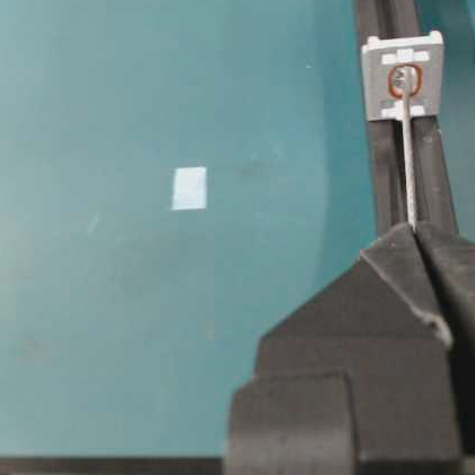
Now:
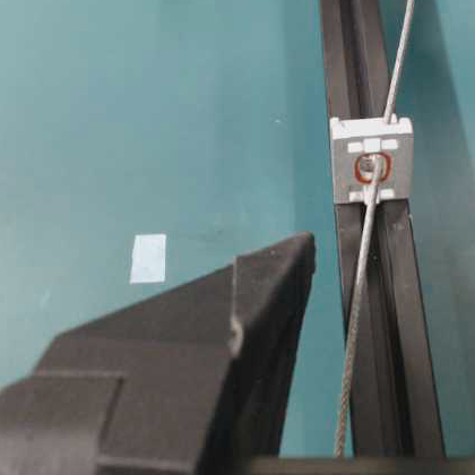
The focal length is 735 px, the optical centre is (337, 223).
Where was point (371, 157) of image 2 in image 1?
[404, 70]
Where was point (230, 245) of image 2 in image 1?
[267, 176]
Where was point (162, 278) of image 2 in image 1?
[203, 205]
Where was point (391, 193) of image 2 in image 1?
[422, 110]
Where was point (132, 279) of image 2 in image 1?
[175, 207]
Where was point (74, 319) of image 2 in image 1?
[121, 242]
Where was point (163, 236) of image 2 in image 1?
[202, 169]
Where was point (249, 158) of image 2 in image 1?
[281, 99]
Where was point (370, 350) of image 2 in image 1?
hidden
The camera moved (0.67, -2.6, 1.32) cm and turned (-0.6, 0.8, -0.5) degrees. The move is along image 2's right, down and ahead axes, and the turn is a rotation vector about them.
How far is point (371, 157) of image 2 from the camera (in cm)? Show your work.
Same point in image 1: (404, 70)
Lens distortion: small
Without the rotation = (404, 70) rotated by (0.6, -0.8, 0.5) degrees = (395, 63)
Disparity in y = 63 - 157 = -94 px
Pixels from centre = 63 - 223 = -160 px
Depth = (focal length × move down - pixels from centre × move ahead) / disparity = (735 × (-2.6) - (-160) × 1.32) / (-94) = (-1911 - (-211.2)) / (-94) = -1699.8 / (-94) = 18.1 cm
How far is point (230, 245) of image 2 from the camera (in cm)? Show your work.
Same point in image 1: (267, 176)
Lens distortion: small
Without the rotation = (267, 176) rotated by (0.6, -0.8, 0.5) degrees = (257, 168)
Disparity in y = 168 - 245 = -77 px
Pixels from centre = 168 - 223 = -55 px
Depth = (focal length × move down - pixels from centre × move ahead) / disparity = (735 × (-2.6) - (-55) × 1.32) / (-77) = (-1911 - (-72.6)) / (-77) = -1838.4 / (-77) = 23.9 cm
